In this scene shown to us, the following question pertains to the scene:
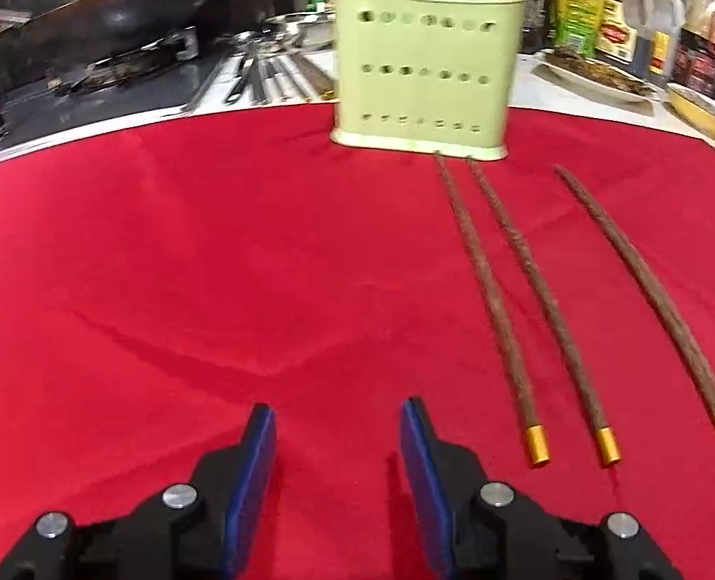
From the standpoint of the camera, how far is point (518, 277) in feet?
0.742

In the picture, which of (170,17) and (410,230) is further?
(170,17)

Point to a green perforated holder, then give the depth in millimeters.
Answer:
[421, 72], 289 millimeters

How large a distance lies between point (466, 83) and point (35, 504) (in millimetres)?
361

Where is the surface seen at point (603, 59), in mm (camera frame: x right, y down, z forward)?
(524, -492, 709)

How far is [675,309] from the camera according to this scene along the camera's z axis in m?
0.208

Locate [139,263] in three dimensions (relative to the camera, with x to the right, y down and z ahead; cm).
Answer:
(-12.7, -1.7, 23.0)

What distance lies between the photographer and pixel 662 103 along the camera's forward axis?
1.926 feet

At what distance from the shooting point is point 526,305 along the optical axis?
211mm

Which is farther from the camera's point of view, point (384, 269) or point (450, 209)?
point (450, 209)

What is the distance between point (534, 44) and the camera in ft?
2.254

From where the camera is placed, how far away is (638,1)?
0.588 m

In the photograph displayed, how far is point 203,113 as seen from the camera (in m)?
0.396

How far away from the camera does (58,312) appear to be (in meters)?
0.201

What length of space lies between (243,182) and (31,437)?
21.5 cm

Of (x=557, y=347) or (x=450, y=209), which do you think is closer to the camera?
(x=557, y=347)

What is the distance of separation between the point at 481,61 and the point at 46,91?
724mm

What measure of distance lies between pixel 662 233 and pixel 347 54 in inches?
10.72
